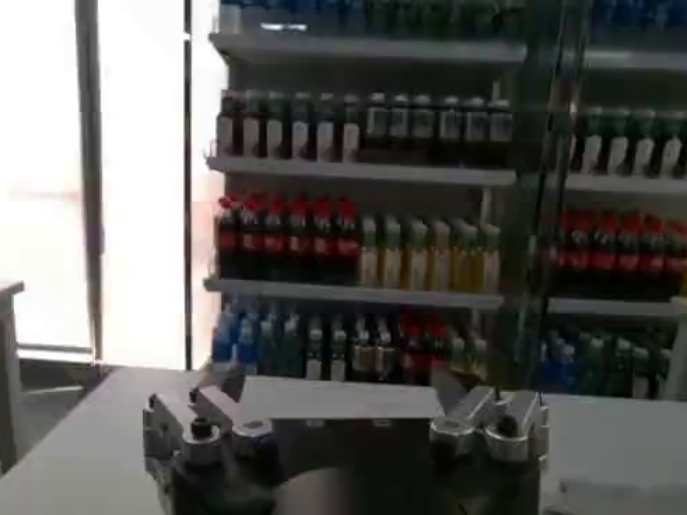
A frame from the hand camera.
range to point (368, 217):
146 centimetres
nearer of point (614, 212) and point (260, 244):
point (260, 244)
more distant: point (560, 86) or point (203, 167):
point (203, 167)
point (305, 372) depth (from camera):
143 centimetres
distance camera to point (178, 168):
194 centimetres
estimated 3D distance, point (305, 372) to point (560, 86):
106 centimetres
